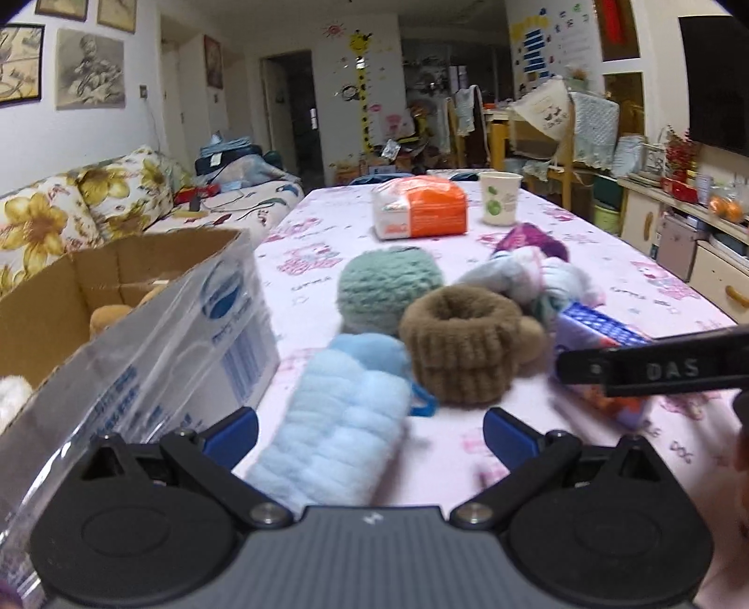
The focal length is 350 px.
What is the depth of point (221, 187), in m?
1.497
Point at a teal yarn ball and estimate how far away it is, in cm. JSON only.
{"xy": [380, 282], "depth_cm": 20.3}
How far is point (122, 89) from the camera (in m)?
1.078
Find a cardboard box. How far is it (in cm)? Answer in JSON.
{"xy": [196, 354], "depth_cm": 13.3}
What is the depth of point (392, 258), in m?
0.214
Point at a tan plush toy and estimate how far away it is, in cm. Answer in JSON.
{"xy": [469, 339], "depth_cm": 16.0}
